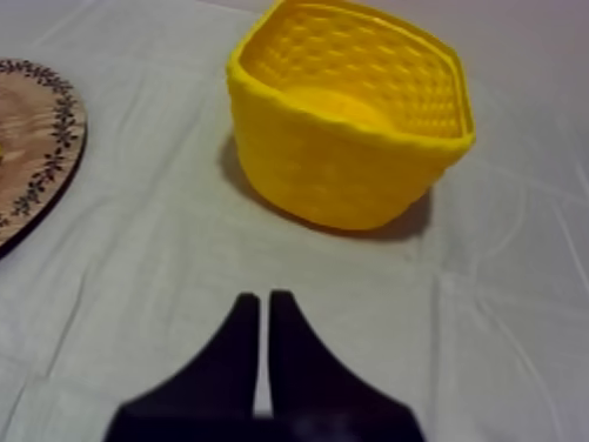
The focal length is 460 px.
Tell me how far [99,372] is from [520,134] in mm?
544

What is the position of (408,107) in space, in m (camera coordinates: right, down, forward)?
(0.117, -0.116, 0.448)

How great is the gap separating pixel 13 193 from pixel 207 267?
0.16 metres

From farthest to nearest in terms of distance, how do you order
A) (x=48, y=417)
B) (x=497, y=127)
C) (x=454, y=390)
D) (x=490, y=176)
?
(x=497, y=127) > (x=490, y=176) > (x=454, y=390) > (x=48, y=417)

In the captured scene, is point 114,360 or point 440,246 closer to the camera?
point 114,360

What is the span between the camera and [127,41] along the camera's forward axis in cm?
48.4

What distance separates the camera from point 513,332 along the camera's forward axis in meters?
0.33

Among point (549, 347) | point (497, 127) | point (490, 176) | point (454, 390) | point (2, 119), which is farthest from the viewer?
point (497, 127)

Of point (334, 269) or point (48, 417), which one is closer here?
point (48, 417)

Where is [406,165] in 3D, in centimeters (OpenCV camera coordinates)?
(7.2, -3.6, 28.7)

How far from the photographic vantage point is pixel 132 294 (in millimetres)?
282

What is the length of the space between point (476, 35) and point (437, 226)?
14.75 inches

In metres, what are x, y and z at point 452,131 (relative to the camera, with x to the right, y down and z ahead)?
(0.127, -0.072, 0.348)

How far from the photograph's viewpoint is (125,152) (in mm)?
365

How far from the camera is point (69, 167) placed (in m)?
0.33

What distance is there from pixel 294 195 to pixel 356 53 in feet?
0.67

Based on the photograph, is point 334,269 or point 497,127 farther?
point 497,127

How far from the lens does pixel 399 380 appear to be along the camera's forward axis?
0.28m

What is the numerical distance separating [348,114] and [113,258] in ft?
0.91

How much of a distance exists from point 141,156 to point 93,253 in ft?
0.34

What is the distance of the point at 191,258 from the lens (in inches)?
12.26

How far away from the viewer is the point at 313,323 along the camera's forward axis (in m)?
0.30

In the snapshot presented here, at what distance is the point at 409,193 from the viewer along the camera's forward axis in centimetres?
31.9
